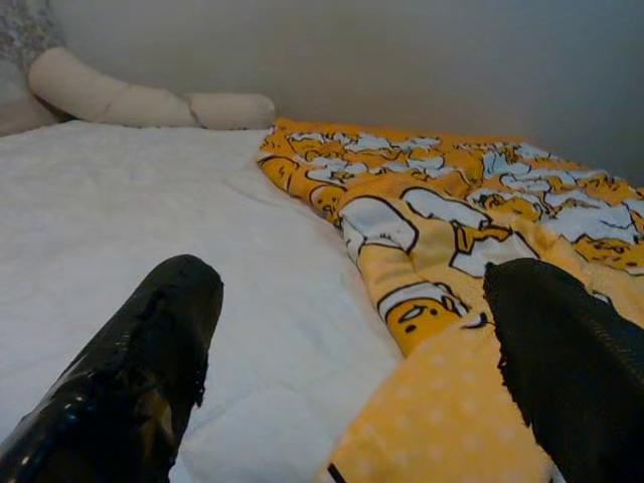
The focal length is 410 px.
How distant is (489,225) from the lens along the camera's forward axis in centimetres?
60.3

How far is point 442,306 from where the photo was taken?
44.3 centimetres

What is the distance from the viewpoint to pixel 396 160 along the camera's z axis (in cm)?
103.5

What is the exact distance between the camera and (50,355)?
39.0 cm

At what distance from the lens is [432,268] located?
523 mm

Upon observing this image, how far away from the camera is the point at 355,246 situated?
56.6 cm

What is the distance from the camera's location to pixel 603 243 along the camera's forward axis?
2.106 ft

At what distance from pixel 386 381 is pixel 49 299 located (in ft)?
1.261

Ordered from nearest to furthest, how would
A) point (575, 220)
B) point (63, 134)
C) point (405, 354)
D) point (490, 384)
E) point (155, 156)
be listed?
1. point (490, 384)
2. point (405, 354)
3. point (575, 220)
4. point (155, 156)
5. point (63, 134)

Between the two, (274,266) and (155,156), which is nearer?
(274,266)

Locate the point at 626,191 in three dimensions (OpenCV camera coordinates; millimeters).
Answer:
(669, -111, 890)

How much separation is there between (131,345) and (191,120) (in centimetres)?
139.6

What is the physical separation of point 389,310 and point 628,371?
388 mm

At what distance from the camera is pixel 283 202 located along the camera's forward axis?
0.771 m

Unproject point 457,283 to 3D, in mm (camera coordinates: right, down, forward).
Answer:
(166, 50, 496)

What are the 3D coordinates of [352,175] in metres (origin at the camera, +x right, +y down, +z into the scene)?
(0.064, -0.129, 0.803)

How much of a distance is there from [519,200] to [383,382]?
59.1 cm

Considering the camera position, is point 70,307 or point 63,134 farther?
point 63,134

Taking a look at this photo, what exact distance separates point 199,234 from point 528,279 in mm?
591

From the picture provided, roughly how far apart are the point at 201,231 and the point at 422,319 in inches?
14.85

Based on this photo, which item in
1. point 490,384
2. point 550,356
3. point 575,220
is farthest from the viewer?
point 575,220

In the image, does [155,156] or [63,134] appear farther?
[63,134]

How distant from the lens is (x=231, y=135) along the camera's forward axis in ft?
4.138
